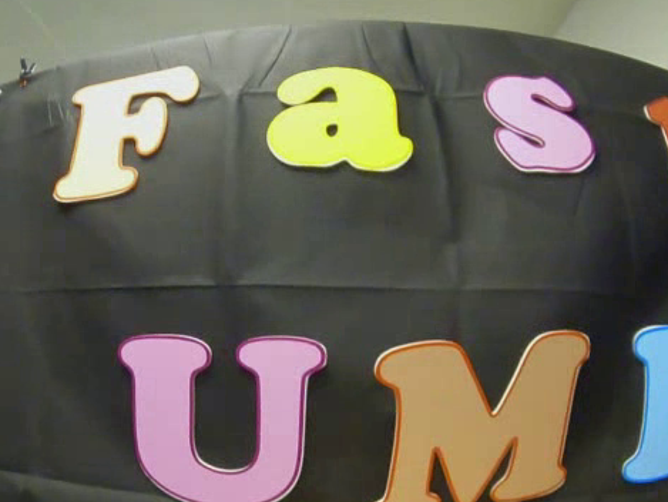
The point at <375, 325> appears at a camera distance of 58.0 centimetres.
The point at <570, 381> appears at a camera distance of 55.0 centimetres.
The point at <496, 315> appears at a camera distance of 58.2 centimetres.
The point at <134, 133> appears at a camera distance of 69.3 centimetres.
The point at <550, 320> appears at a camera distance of 57.6 centimetres.
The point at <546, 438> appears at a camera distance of 53.4 centimetres.
